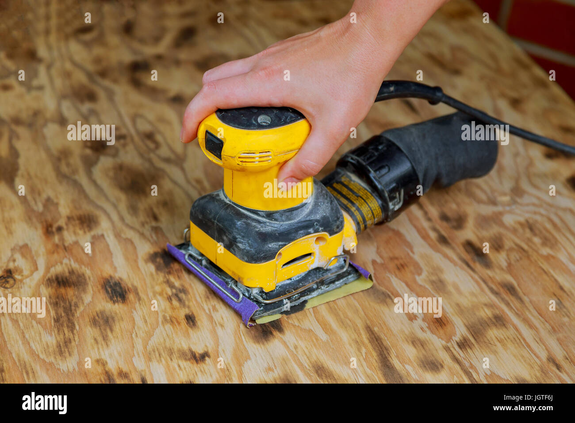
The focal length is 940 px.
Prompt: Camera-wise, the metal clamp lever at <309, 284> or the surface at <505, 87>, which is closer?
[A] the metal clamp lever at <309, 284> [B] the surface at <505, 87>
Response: [A]

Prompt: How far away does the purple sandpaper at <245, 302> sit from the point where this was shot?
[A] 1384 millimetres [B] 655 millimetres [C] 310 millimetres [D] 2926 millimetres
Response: [B]

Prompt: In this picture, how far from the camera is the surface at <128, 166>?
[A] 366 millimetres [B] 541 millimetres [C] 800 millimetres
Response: [C]

